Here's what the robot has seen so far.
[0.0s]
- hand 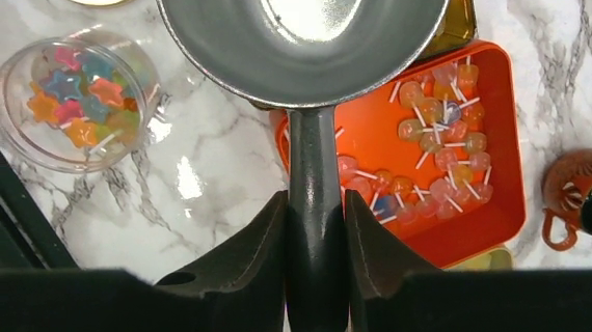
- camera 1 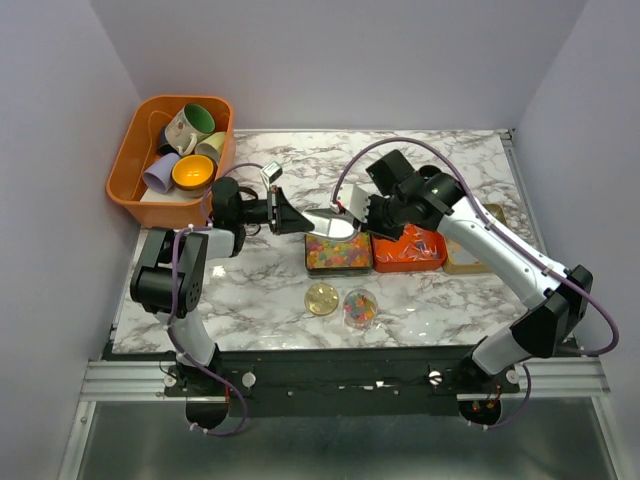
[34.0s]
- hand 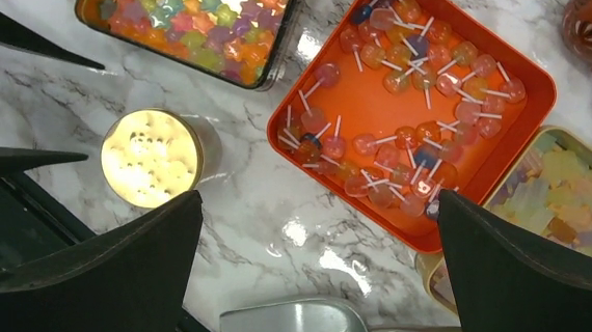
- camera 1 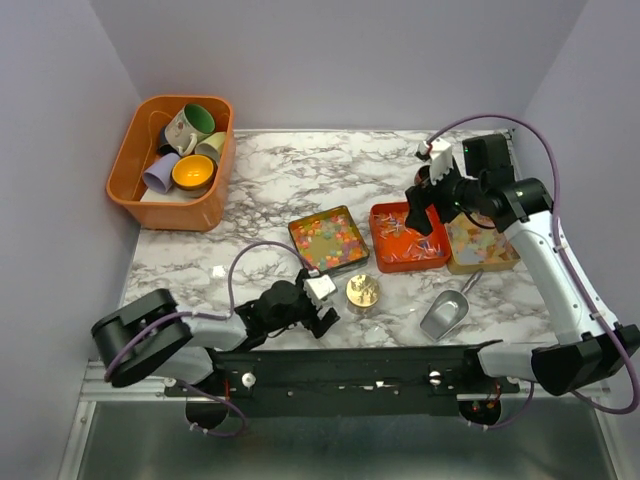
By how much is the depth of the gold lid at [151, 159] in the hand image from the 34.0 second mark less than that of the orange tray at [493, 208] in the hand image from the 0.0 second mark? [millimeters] 68
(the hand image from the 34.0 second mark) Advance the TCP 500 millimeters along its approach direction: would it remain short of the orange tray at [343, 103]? No
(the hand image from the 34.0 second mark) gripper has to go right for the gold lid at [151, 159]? No
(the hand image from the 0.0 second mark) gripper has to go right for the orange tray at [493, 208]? Yes
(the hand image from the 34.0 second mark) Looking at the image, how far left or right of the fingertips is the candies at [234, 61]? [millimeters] left 85
